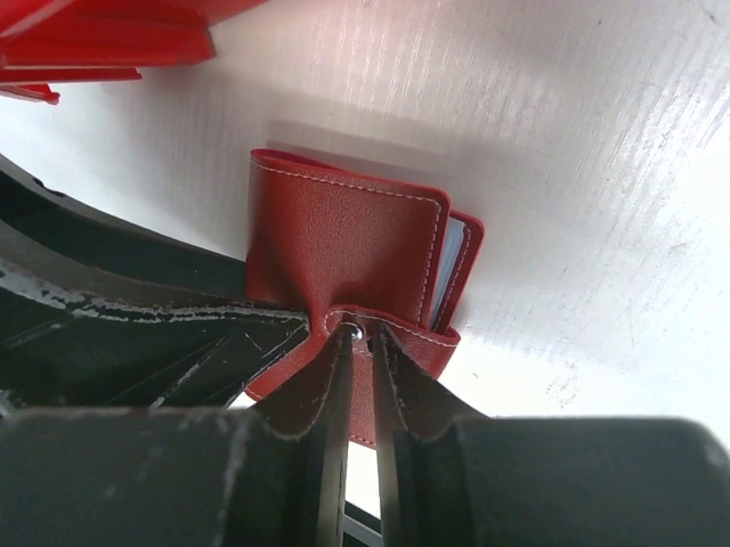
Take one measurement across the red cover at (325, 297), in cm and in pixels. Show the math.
Actual span ~ 8.1 cm
Opposite edges: (247, 279), (453, 329)
Apparent span = sqrt((453 - 247)**2 + (329 - 279)**2) = 212 px
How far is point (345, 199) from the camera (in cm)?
14.7
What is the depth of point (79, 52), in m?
0.107
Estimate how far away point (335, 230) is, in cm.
15.3
